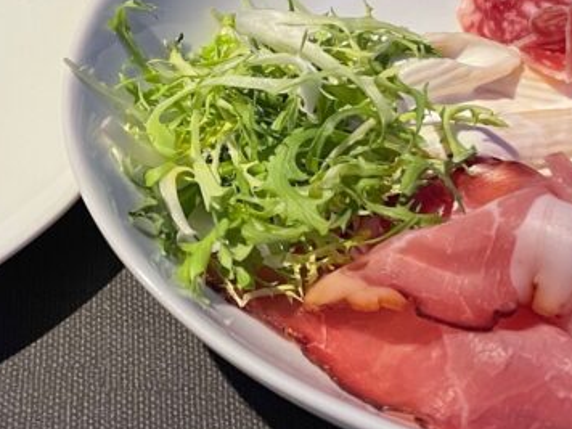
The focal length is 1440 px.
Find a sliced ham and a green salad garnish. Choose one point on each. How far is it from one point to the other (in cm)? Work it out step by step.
Sliced ham: at (502, 359), depth ≈ 23.5 cm
Green salad garnish: at (278, 140), depth ≈ 26.9 cm
Gap across the image ≈ 4.8 cm
Depth gap = 26.9 - 23.5 = 3.4 cm
Straight-line distance = √(gap across the image² + depth gap²) = √(4.8² + 3.4²) = 5.9 cm
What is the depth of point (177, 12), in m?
0.299
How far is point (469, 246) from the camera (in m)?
0.243
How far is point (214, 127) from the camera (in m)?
0.271
